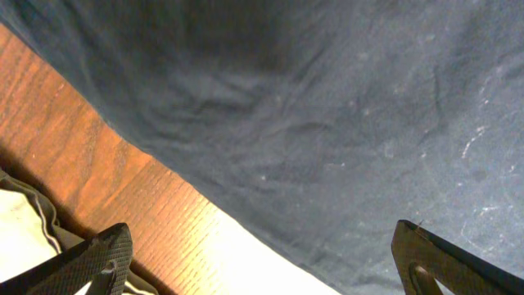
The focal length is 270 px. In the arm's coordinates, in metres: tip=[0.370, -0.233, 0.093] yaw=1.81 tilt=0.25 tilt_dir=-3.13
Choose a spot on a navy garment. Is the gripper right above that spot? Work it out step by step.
Navy garment: at (328, 109)
Where the gripper would land: (252, 170)
Error right in the picture ≈ 0.052 m
Error up in the picture ≈ 0.044 m
Picture right, in the arm's axes = (cos(yaw), sin(yaw)) = (cos(1.81), sin(1.81)) = (-0.237, 0.972)
Picture up, in the arm's axes = (-sin(yaw), cos(yaw)) = (-0.972, -0.237)
Move = error right · picture right + error up · picture up = 0.052 · (-0.237, 0.972) + 0.044 · (-0.972, -0.237) = (-0.055, 0.040) m
Target = tip + move = (0.370, -0.233) + (-0.055, 0.040) = (0.315, -0.193) m
Length of the move = √((-0.055)² + 0.040²) = 0.068 m
Lined up (within 0.02 m)? 0.068 ≥ 0.02, so no
